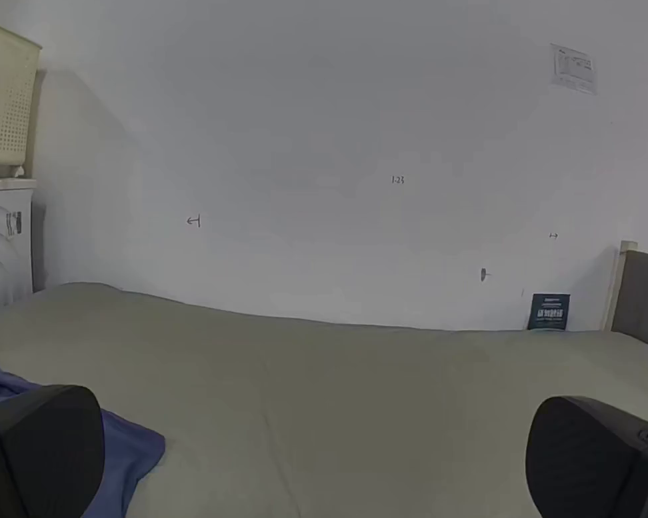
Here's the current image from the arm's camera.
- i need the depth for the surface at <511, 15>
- 106.4 cm.
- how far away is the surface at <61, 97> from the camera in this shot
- 109.1 cm.
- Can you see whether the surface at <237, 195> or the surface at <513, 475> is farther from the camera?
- The surface at <237, 195>.
